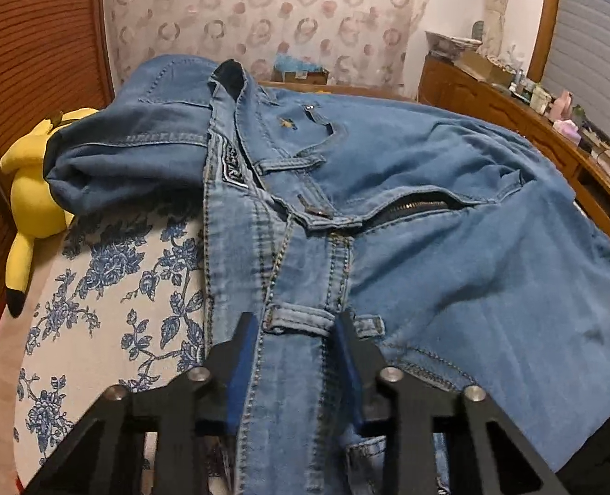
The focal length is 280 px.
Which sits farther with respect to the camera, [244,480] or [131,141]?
[131,141]

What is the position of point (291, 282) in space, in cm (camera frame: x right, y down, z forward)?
(-0.6, 1.6, 12.6)

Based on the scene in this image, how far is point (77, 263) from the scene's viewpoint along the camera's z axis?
0.15m

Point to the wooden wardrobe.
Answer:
(22, 60)

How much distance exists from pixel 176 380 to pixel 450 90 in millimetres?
2095

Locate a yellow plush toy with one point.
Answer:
(34,184)

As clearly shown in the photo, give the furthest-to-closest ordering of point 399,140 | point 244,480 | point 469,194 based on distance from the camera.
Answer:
1. point 399,140
2. point 469,194
3. point 244,480

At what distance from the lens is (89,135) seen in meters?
0.14

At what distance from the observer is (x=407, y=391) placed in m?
0.07

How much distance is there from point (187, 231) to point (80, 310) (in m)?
0.09

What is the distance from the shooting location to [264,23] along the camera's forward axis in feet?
4.52

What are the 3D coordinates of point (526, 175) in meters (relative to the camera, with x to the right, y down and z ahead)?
(0.252, -0.083, 0.242)

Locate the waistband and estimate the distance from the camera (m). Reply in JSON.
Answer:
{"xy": [297, 371], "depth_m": 0.098}

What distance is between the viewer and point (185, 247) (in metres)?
0.17

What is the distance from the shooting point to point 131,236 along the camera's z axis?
0.17 m

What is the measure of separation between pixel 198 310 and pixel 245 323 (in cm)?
5.0

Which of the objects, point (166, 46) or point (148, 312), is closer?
point (148, 312)

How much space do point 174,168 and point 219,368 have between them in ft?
0.42

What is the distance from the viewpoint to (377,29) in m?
1.48

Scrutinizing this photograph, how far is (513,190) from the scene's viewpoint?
0.685 feet
